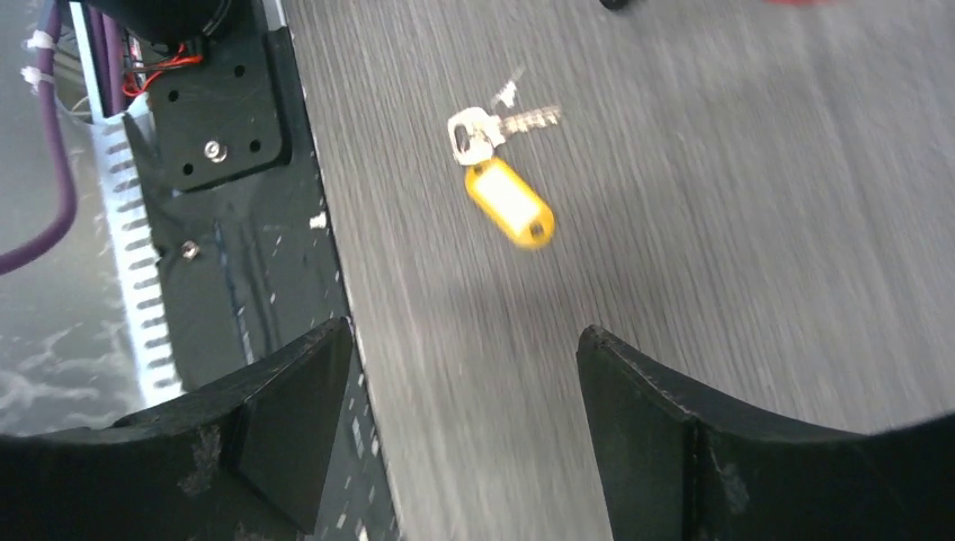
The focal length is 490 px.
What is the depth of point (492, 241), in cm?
22.7
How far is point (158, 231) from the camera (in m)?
0.26
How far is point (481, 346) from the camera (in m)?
0.23
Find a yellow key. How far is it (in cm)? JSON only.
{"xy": [502, 194], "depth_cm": 22.2}
